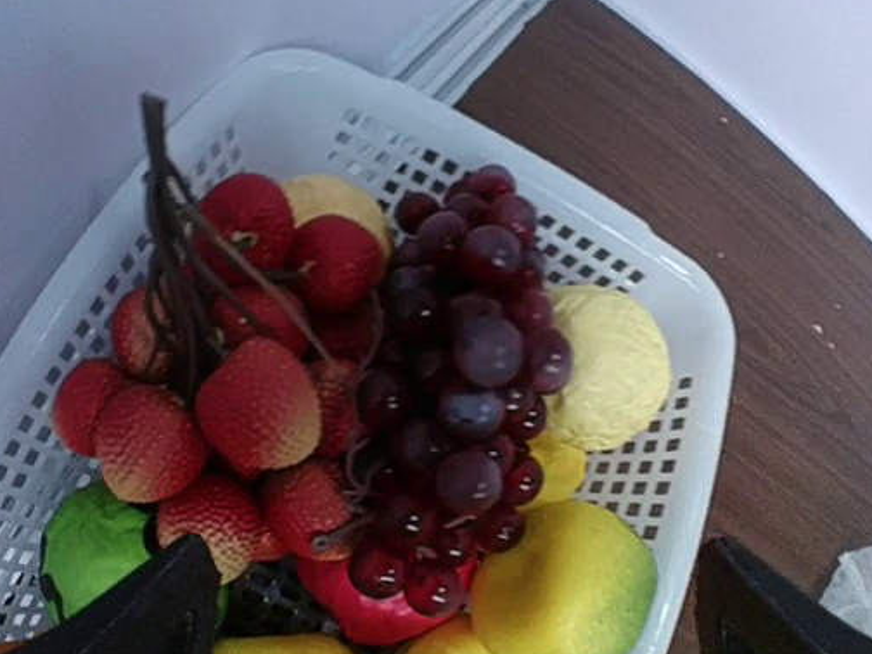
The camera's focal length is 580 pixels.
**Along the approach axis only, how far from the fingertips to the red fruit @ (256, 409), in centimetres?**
The red fruit @ (256, 409): 5.9 centimetres.

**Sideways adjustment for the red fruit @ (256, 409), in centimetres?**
For the red fruit @ (256, 409): 5.5 centimetres left.

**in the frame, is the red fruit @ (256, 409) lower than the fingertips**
No.

